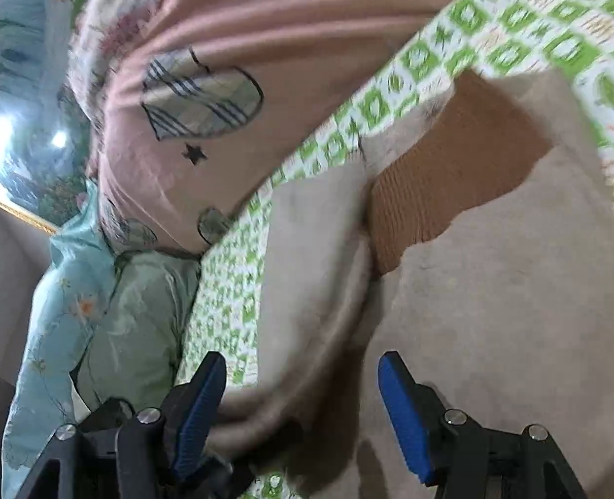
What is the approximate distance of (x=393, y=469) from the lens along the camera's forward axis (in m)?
0.123

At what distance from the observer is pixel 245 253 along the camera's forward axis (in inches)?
20.50

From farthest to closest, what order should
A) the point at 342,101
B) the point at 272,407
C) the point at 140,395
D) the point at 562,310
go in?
the point at 140,395
the point at 342,101
the point at 272,407
the point at 562,310

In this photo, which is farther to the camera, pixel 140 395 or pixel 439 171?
pixel 140 395

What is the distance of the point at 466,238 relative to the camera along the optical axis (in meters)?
0.150

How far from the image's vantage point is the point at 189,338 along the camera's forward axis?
2.217 feet

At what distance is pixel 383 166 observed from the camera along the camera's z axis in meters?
0.248

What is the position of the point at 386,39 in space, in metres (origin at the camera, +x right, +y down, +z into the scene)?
(0.093, -0.252, 0.289)

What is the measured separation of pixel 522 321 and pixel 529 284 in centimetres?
1.7

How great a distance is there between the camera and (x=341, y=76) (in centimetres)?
34.5

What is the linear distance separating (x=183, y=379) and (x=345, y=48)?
71.4cm

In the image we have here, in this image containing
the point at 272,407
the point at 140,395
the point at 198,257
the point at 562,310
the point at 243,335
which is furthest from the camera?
the point at 198,257

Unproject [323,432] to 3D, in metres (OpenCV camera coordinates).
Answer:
(0.012, 0.124, 0.181)

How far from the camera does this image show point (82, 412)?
0.563 metres

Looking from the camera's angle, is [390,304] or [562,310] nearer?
[562,310]

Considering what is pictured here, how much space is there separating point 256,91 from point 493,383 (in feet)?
1.377

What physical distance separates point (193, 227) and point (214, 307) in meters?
0.201

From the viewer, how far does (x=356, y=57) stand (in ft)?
1.048

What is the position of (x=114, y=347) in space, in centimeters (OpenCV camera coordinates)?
(-50.2, 24.2, 64.4)

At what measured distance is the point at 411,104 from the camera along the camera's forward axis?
275 millimetres

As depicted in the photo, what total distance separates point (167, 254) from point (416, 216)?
746mm

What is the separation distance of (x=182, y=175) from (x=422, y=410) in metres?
0.547

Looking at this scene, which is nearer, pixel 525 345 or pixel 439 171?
pixel 525 345
